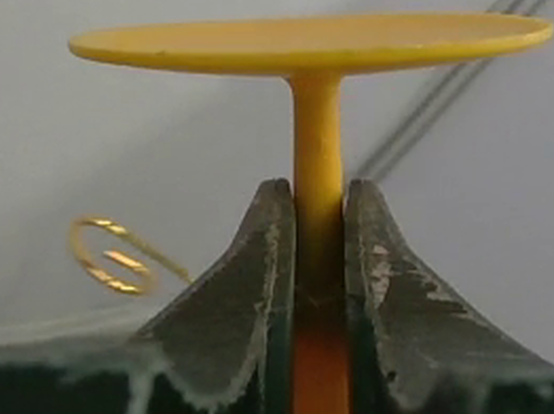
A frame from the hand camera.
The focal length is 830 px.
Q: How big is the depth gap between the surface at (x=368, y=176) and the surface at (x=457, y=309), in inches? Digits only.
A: 35.9
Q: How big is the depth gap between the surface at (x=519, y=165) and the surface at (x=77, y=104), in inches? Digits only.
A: 13.2
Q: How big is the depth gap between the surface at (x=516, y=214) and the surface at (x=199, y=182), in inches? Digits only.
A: 5.9
